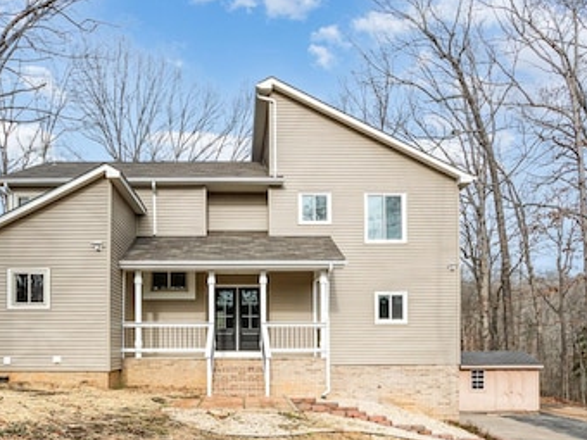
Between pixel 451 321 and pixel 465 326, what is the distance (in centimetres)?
2521

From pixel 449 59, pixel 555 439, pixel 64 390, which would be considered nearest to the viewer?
pixel 64 390

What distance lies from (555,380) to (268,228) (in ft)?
104

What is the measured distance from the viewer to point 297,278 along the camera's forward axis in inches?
686

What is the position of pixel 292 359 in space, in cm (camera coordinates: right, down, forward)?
(-4, 325, 1580)

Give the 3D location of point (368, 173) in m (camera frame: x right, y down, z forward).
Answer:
(1.92, -1.20, 17.63)

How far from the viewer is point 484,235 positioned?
104ft

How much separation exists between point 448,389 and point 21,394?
10.2 meters

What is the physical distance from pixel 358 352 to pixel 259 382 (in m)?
2.80

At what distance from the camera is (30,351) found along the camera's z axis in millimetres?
14538

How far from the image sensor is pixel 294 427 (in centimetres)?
1037

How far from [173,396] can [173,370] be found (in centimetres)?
212

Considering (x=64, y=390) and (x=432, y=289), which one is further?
(x=432, y=289)

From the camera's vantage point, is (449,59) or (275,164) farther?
(449,59)

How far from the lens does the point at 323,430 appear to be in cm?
1032

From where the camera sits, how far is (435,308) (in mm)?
17233

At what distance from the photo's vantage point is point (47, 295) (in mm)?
14648

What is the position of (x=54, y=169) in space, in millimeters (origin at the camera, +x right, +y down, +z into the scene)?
(-6818, -1427, 18754)

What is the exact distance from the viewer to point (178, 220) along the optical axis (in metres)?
17.7

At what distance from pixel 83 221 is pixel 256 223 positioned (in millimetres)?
5110

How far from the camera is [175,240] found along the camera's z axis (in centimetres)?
1716

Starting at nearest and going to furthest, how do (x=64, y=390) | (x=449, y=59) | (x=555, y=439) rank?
(x=64, y=390)
(x=555, y=439)
(x=449, y=59)
